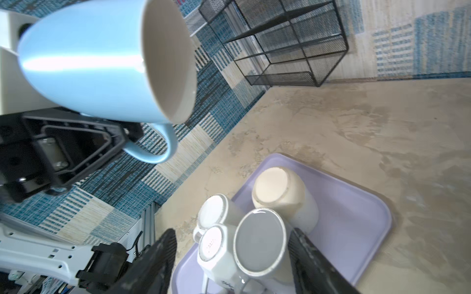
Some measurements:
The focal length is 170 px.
**How far does the mug at pixel (107, 58) sit from the gripper fingertips?
(a) 23.1 centimetres
(b) 12.0 centimetres**
(b) 12.0 centimetres

**How far across, left or right, is the lavender tray at pixel (350, 231) from the jaws?
(a) 17.8 centimetres to the left
(b) 17.8 centimetres to the right**
(b) 17.8 centimetres to the right

**What is the forward (approach-axis) distance from the jaw tips to the lavender tray at pixel (350, 231)?
(a) 5.2 centimetres
(b) 10.3 centimetres**
(b) 10.3 centimetres

